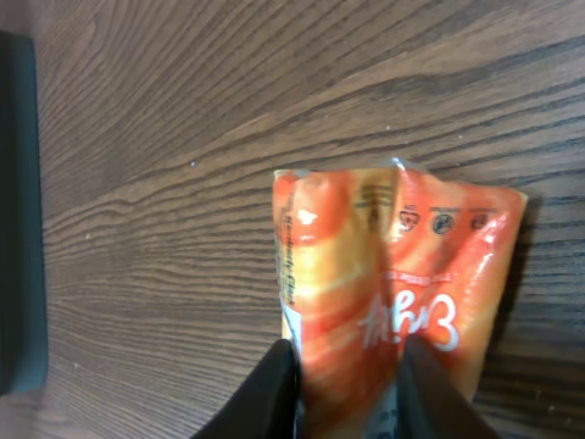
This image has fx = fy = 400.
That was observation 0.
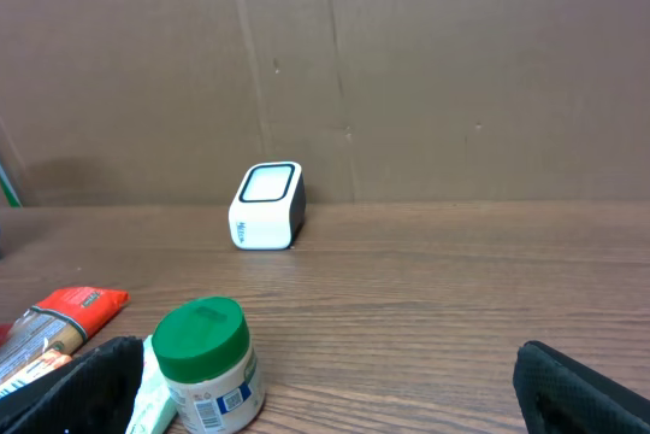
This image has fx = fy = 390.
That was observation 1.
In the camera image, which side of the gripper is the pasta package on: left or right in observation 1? left
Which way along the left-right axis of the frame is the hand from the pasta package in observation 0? left
